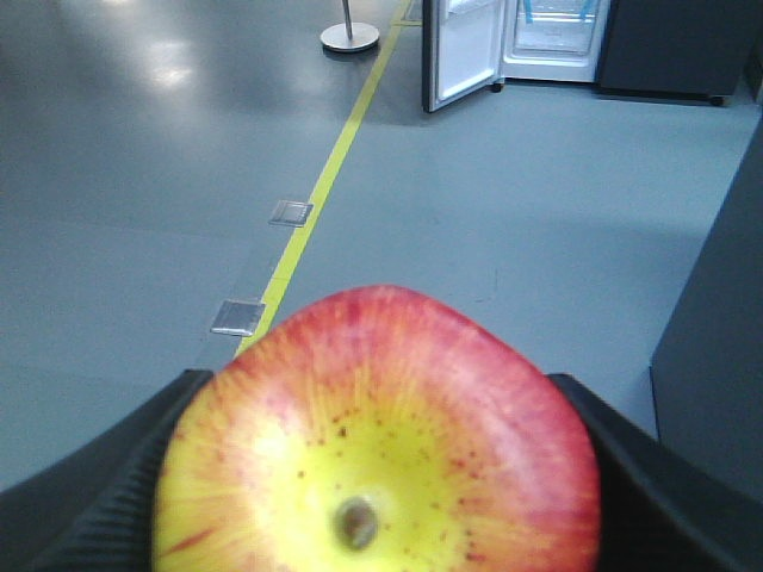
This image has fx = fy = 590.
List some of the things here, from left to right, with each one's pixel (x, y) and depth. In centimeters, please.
- white round stand base: [365, 36], 276.3 cm
- white open refrigerator: [469, 45], 213.6 cm
- black cabinet: [676, 47], 212.8 cm
- dark gray cabinet: [707, 362], 105.9 cm

